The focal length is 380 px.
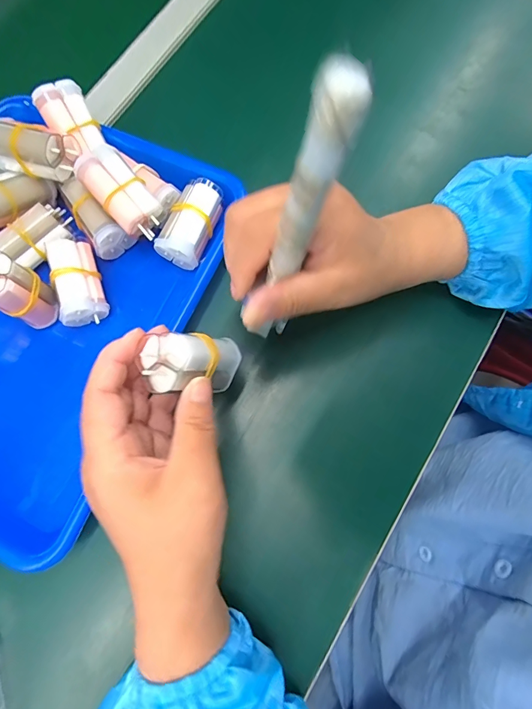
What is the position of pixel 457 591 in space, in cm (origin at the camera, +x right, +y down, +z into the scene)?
(14.8, 18.3, 29.1)

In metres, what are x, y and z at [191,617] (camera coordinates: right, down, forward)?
(-0.038, 0.134, 0.192)

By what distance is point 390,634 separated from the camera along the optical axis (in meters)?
0.322

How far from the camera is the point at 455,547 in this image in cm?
29.9

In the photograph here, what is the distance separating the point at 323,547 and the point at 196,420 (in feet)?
0.633

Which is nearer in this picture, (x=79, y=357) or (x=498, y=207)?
(x=498, y=207)

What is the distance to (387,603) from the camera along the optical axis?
336mm

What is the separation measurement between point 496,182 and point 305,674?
1.181ft

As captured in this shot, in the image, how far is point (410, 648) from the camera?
0.997 feet

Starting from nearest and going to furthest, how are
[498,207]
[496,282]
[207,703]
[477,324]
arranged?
[207,703]
[498,207]
[496,282]
[477,324]

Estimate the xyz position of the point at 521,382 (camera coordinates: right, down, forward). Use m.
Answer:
(0.449, 0.049, 0.664)

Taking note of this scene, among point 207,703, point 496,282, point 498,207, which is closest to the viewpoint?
point 207,703

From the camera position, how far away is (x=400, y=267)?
0.787ft

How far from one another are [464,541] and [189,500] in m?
0.231

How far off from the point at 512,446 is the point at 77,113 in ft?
1.411

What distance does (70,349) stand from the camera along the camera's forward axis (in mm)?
335

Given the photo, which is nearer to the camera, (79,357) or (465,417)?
(79,357)

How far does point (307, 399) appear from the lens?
1.167 feet

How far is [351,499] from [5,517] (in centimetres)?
27.2

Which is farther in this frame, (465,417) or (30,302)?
(465,417)

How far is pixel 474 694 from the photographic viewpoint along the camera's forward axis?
0.201 m

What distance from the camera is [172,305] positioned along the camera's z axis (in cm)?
33.2

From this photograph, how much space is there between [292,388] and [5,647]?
28.7 centimetres
